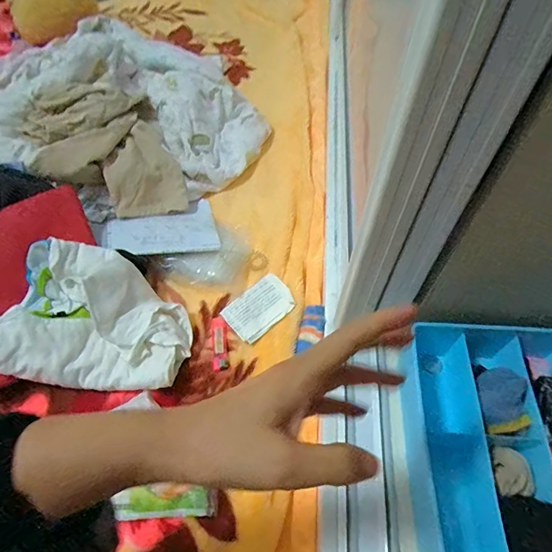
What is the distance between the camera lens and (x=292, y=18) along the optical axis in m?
1.08

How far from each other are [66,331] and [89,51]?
0.55 meters

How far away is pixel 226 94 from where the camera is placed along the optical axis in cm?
80.9

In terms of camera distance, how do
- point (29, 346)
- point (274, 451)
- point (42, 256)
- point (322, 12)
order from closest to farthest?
point (274, 451) → point (29, 346) → point (42, 256) → point (322, 12)

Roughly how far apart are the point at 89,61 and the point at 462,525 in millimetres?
901

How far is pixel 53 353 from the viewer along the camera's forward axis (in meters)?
0.50

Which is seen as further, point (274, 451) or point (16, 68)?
point (16, 68)

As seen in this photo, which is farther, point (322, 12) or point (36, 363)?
point (322, 12)

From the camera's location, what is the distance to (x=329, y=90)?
2.820 feet

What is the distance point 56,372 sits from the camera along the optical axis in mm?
496

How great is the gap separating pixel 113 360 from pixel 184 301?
13.5cm

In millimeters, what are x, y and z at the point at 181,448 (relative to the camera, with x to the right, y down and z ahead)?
(-48, 87, 197)

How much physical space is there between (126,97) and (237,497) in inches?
26.14

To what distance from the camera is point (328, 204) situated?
66.5 centimetres

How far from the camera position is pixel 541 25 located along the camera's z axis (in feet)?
0.72

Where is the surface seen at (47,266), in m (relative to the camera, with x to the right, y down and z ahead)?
(-0.310, -0.012, 0.544)

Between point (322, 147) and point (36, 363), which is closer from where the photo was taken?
point (36, 363)

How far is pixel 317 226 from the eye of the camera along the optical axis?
66.6cm

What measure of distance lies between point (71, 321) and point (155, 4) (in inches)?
37.55

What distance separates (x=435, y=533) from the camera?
15.49 inches

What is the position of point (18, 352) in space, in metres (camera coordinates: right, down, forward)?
(-0.320, 0.096, 0.491)

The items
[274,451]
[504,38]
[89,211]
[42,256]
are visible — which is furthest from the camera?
[89,211]

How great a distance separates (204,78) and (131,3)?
45.3cm
